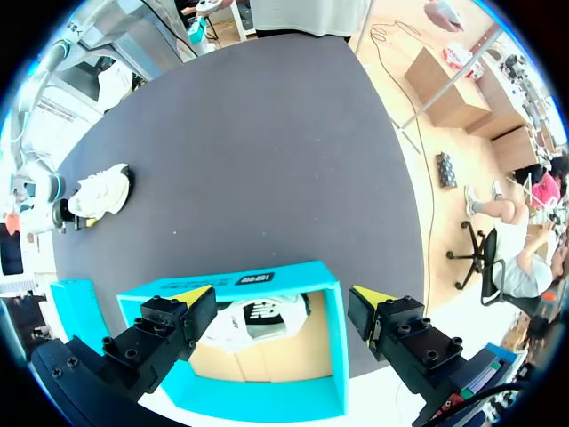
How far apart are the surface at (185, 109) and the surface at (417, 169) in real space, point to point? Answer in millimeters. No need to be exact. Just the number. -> 1395
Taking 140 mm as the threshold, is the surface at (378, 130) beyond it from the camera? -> yep
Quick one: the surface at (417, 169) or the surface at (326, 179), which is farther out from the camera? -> surface at (417, 169)
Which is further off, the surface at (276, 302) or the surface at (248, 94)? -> surface at (248, 94)
